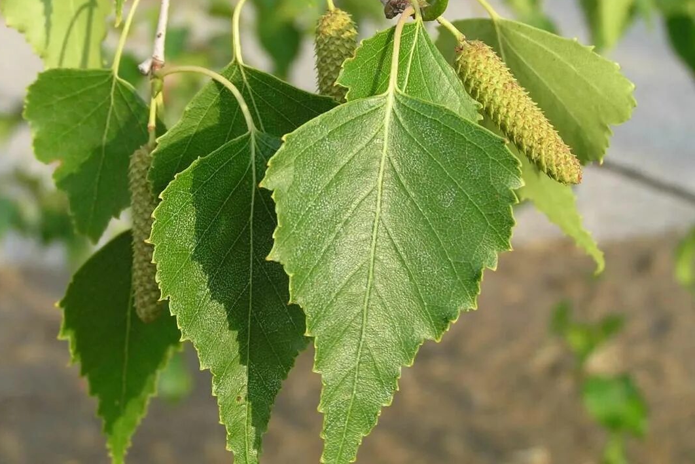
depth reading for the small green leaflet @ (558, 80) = 22 centimeters
